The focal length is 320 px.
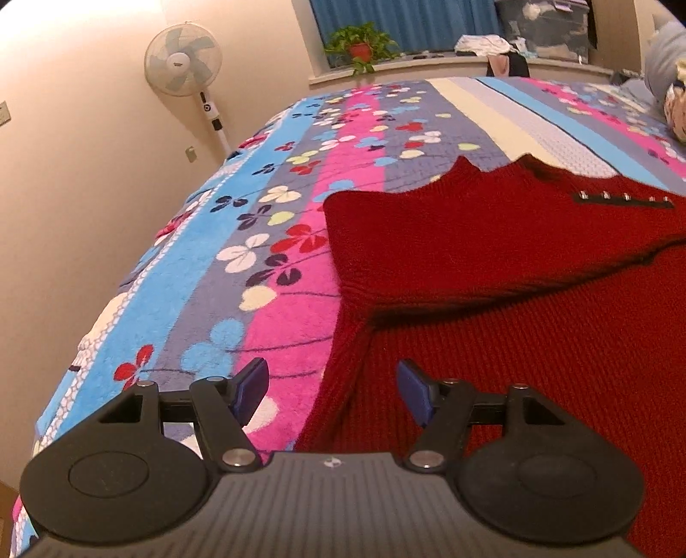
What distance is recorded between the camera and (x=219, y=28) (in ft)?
4.29

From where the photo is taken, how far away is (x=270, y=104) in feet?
5.40

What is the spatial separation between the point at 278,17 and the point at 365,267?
1.84 m

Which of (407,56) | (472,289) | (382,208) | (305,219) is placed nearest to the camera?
(472,289)

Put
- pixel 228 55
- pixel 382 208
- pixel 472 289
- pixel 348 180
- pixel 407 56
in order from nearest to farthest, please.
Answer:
pixel 472 289 < pixel 382 208 < pixel 348 180 < pixel 228 55 < pixel 407 56

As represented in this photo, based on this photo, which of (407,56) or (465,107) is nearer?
(465,107)

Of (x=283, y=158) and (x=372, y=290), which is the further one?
(x=283, y=158)

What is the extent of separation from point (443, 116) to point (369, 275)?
0.60 m

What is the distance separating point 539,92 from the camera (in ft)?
2.52

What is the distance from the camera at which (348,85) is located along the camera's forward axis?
5.102 feet

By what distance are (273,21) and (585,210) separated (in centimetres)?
185.3

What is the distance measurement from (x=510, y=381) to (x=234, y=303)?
25.6 cm

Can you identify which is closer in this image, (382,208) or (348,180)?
(382,208)

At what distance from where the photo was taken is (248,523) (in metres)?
0.04

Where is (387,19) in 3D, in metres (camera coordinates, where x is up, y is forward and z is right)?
(1.905, 1.667, 0.381)

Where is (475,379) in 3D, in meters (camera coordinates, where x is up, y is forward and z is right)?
(-0.059, 0.184, 0.090)

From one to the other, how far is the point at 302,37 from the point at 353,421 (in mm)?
1904

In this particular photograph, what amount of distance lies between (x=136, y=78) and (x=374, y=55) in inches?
54.62

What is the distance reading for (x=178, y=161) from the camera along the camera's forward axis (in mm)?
1565

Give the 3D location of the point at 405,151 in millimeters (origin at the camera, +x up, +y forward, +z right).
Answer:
(232, 508, 123)

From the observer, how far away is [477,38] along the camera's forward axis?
137.1 centimetres

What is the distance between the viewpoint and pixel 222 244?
40.9cm

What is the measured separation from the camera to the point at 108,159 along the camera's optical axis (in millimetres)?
1095
